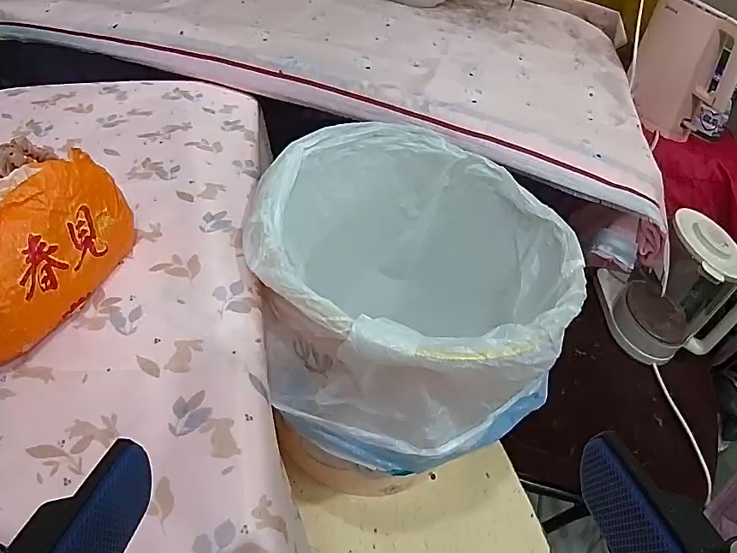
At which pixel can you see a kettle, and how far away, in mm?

(683, 287), 678 millimetres

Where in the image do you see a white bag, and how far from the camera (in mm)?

(418, 278), 547 millimetres

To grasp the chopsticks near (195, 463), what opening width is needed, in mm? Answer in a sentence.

I don't see the chopsticks anywhere in the frame.

